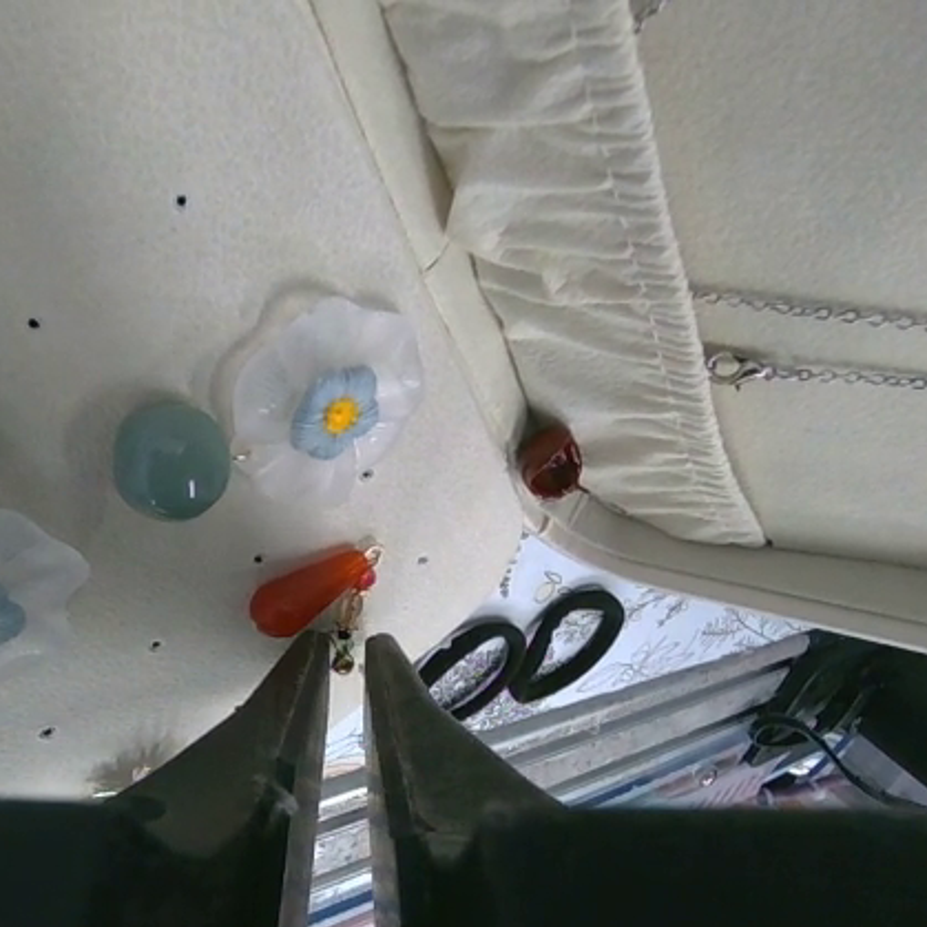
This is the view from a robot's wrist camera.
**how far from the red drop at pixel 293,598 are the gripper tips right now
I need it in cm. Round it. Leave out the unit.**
2

